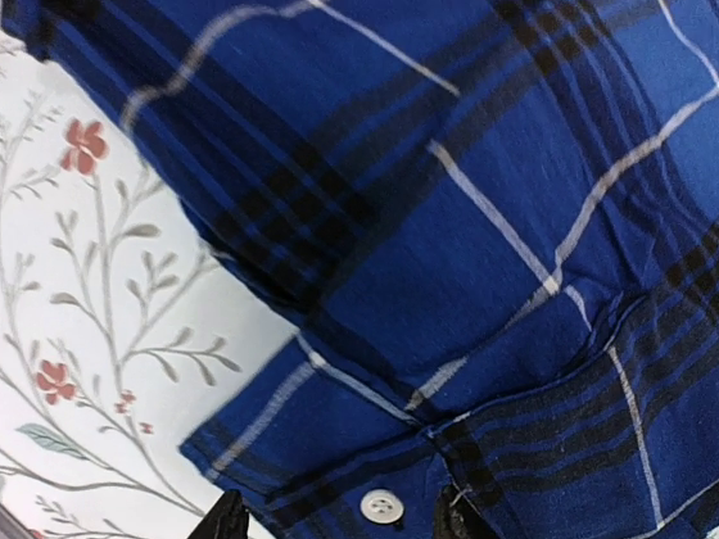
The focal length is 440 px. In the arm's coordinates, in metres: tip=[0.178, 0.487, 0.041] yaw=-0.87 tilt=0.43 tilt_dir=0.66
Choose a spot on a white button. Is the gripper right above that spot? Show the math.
White button: at (380, 507)
Where the gripper would land: (337, 464)
Gap right in the picture: about 0.012 m
Gap up in the picture: about -0.013 m
Picture right, in the arm's axes = (cos(yaw), sin(yaw)) = (cos(-0.87), sin(-0.87)) = (0.645, -0.764)
Picture up, in the arm's axes = (-sin(yaw), cos(yaw)) = (0.764, 0.645)
Move = gap right * picture right + gap up * picture up = 0.012 * (0.645, -0.764) + (-0.013) * (0.764, 0.645) = (-0.002, -0.018) m
New position = tip + move = (0.178, 0.487) + (-0.002, -0.018) = (0.176, 0.469) m
Length of the move = sqrt((-0.002)^2 + (-0.018)^2) = 0.018 m
Lined up (within 0.02 m)? 0.018 < 0.02, so yes
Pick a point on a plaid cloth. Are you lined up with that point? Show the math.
Plaid cloth: at (473, 177)
Where the gripper would land: (337, 464)
Gap right in the picture: about 0.038 m
Gap up in the picture: about 0.079 m
Picture right, in the arm's axes = (cos(yaw), sin(yaw)) = (cos(-0.87), sin(-0.87)) = (0.645, -0.764)
Picture up, in the arm's axes = (-sin(yaw), cos(yaw)) = (0.764, 0.645)
Move = gap right * picture right + gap up * picture up = 0.038 * (0.645, -0.764) + 0.079 * (0.764, 0.645) = (0.085, 0.022) m
New position = tip + move = (0.178, 0.487) + (0.085, 0.022) = (0.263, 0.509) m
Length of the move = sqrt(0.085^2 + 0.022^2) = 0.088 m
Lined up (within 0.02 m)? 0.088 >= 0.02, so no
